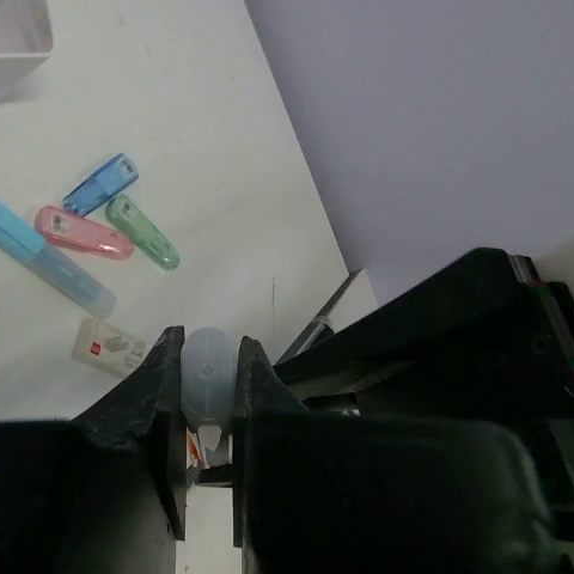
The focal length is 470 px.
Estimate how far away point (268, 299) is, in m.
0.567
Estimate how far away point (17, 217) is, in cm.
31.4
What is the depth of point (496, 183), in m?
0.643
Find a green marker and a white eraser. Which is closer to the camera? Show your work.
Green marker: pixel (123, 214), depth: about 39.4 cm
White eraser: pixel (103, 347), depth: about 34.9 cm
Compare the depths: 34.9 < 39.4
Closer: white eraser
